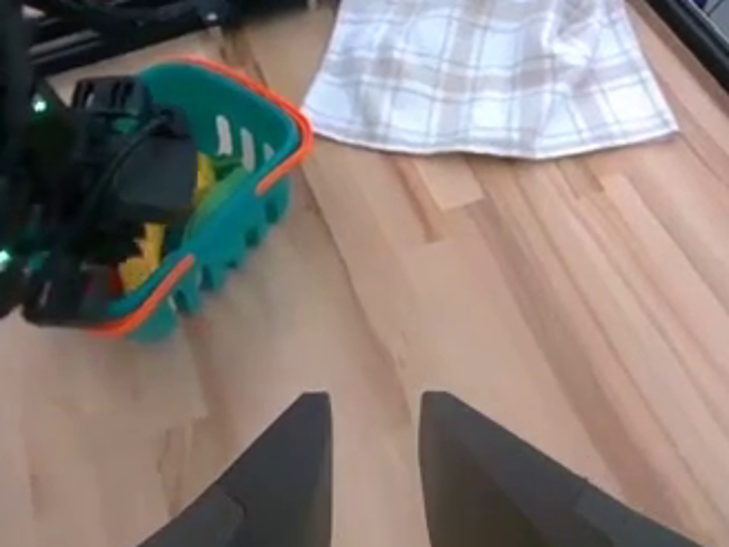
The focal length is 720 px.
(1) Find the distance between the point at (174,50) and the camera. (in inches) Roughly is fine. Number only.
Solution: 29
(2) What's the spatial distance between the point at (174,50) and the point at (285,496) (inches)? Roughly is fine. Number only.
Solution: 29
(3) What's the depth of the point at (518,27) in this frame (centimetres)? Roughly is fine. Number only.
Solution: 69
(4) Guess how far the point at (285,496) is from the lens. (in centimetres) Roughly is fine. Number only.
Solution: 7
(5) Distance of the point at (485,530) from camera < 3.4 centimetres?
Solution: No.
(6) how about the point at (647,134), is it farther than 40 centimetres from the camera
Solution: Yes.
